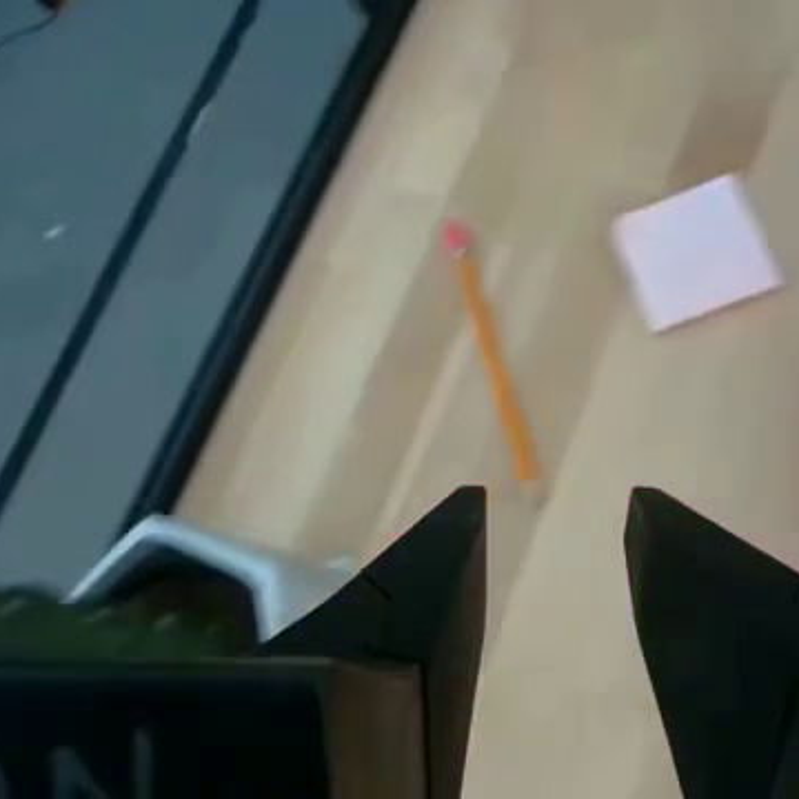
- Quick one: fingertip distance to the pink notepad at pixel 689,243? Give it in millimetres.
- 348 millimetres
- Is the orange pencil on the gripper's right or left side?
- Left
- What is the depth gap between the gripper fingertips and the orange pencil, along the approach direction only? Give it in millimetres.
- 395 millimetres
